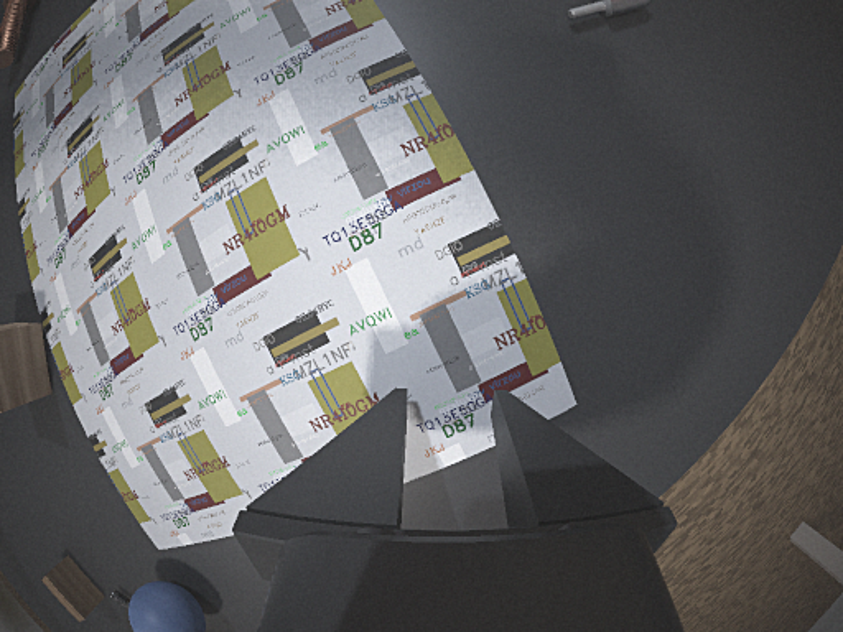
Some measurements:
> Give me the side offset to the block near column 22, row 364, measured from the fingertips. Use centimeters. No need to be exact.
Left by 20 cm.
> Give me the side offset to the ball near column 165, row 609, measured from the fingertips. Use centimeters. No need to be exact.
Left by 13 cm.
> Give me the side offset to the sheet of paper near column 260, row 250, measured from the fingertips. Use centimeters. No need to be exact.
Left by 6 cm.
> Give me the side offset to the plug near column 608, row 7, measured from the fingertips. Use centimeters. No need to be exact.
Right by 6 cm.
